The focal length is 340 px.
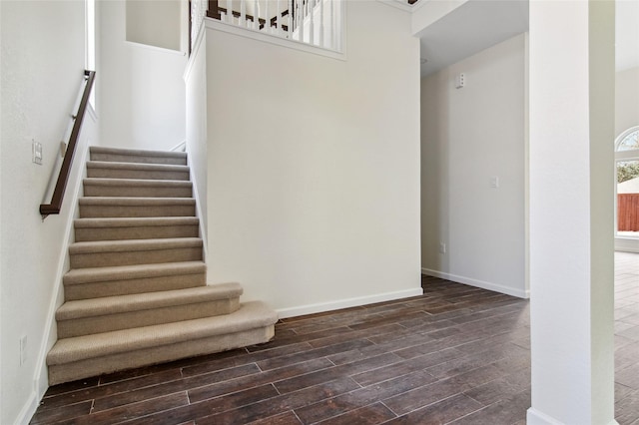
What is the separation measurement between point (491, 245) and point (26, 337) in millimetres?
4119

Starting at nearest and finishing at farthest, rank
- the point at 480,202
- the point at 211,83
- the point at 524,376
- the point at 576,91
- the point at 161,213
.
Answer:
the point at 576,91, the point at 524,376, the point at 211,83, the point at 161,213, the point at 480,202

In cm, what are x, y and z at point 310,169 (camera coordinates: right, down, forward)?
(-9, -41, 321)

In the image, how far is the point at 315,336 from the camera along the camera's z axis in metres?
2.64

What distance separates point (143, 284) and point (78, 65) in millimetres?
2232

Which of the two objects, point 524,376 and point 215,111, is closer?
point 524,376

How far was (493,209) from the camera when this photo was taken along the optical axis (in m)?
3.94

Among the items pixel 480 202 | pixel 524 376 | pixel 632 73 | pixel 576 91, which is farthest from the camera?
pixel 632 73

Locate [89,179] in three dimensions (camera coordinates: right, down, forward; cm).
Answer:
(-228, -33, 339)

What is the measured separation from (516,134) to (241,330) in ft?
11.2

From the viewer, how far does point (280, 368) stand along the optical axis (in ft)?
6.99

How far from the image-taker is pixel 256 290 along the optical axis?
2973mm

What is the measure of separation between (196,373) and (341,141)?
7.66 feet

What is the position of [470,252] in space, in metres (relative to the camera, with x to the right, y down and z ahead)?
(1.86, 0.50, 4.20)

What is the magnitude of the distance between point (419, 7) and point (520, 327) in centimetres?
330

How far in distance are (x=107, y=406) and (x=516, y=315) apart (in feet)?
10.3

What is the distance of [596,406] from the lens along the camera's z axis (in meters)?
1.30

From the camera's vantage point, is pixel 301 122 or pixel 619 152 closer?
pixel 301 122

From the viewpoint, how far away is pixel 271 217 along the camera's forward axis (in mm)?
3035

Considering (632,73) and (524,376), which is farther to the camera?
(632,73)

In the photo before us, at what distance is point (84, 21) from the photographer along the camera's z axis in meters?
3.52

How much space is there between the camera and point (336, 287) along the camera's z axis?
131 inches

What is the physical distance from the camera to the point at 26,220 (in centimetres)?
173
